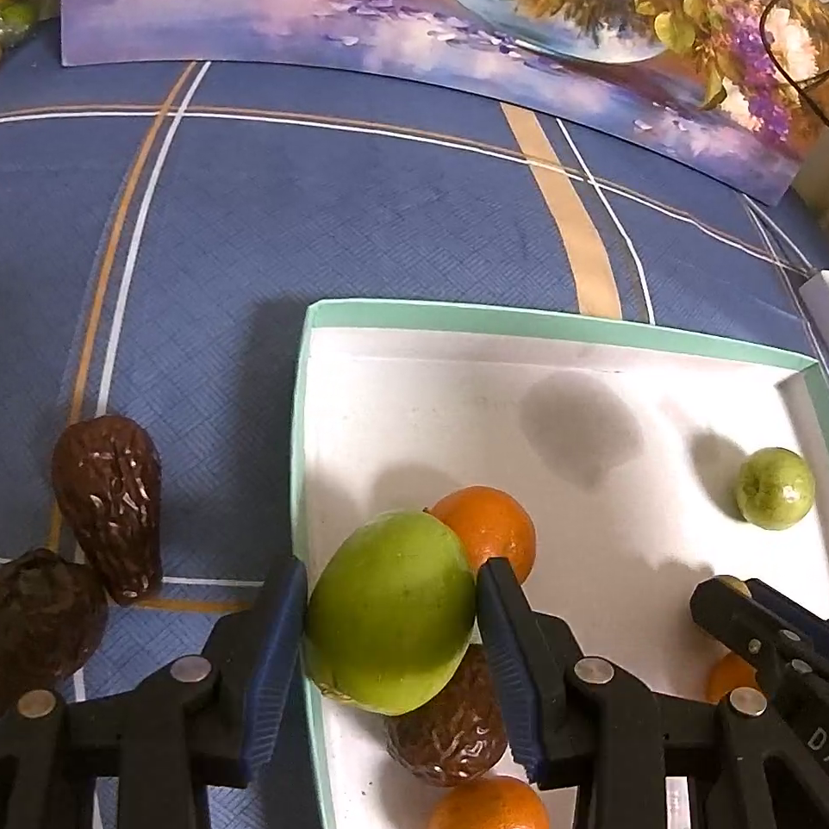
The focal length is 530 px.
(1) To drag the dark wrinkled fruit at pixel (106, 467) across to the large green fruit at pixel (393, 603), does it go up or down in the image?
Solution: Down.
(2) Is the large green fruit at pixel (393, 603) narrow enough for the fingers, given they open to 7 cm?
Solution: Yes.
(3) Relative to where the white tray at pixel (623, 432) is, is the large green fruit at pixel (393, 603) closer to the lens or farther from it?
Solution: Closer.
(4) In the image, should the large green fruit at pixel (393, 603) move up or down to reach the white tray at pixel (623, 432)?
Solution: Up.
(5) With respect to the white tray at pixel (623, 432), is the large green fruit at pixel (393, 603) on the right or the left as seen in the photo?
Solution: Left.
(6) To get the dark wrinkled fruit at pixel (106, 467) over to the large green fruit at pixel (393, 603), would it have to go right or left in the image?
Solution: Right.
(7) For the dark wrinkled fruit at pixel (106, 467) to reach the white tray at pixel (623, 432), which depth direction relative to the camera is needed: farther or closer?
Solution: Farther.
